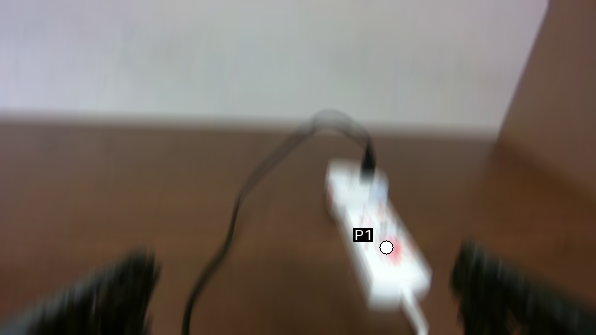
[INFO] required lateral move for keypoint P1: Right.
